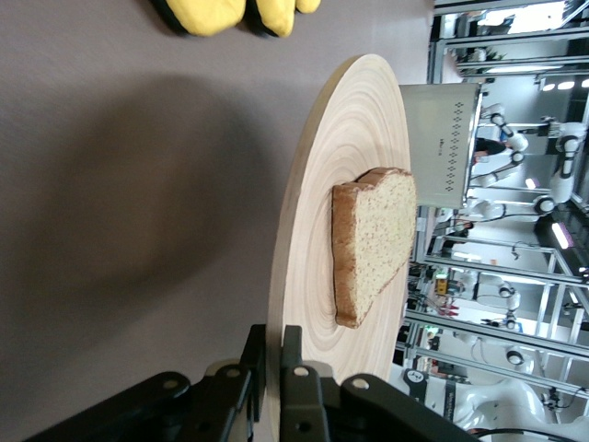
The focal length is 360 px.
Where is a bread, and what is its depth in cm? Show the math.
Location: (373, 243)
Edges: (373, 168), (373, 300)
Size in pixels = 300 − 168 = 132 px
True size ≈ 10.6 cm
Distance = focal length × true size / size in pixels = 360 × 10.6 / 132 = 28.9 cm
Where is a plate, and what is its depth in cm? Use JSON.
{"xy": [317, 231], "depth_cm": 22.7}
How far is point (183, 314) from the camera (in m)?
0.25
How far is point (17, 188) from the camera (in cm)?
15.0
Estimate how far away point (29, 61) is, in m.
0.15
